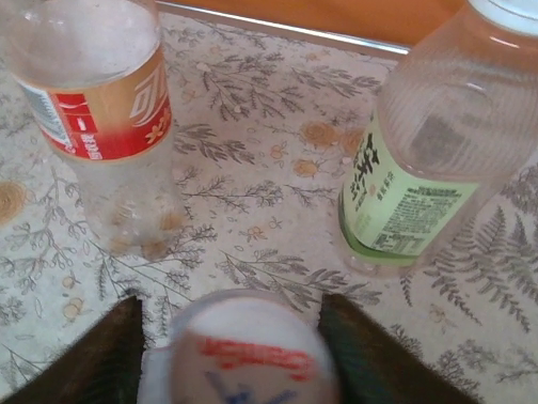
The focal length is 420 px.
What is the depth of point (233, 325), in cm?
8.4
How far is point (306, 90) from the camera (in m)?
0.38
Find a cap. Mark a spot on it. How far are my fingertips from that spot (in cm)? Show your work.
Where the fingertips would meet: pixel (232, 316), depth: about 9.6 cm
Cap: pixel (251, 366), depth: about 8.0 cm
Ahead = object depth - fingertip depth = 8.0 - 9.6 = -1.6 cm
Right of the fingertips: about 0.3 cm
Down from the fingertips: about 0.4 cm
Straight-line distance = sqrt(ahead^2 + right^2 + down^2) = sqrt((-1.6)^2 + 0.3^2 + 0.4^2) = 1.7 cm
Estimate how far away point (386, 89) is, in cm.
19.8
